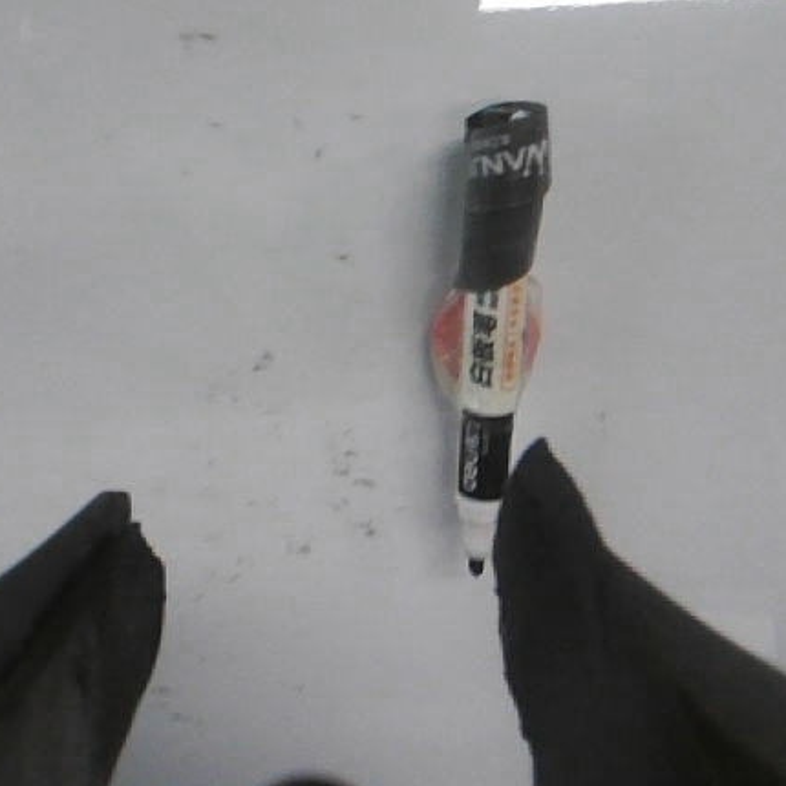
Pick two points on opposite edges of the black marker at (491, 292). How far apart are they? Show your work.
Real size ≈ 10.9 cm
Edges: (457, 501), (523, 100)
Size in the image = √((523 − 457)² + (501 − 100)²) = 406 px
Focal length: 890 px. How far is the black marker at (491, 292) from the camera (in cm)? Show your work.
Depth = focal length × real size ÷ size in the image = 890 × 10.9 ÷ 406 = 23.9 cm
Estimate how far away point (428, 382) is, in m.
0.26
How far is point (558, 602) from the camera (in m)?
0.10
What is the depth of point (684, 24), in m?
0.22
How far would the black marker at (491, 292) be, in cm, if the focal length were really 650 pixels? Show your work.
Depth = focal length × real size ÷ size in the image = 650 × 10.9 ÷ 406 = 17.5 cm
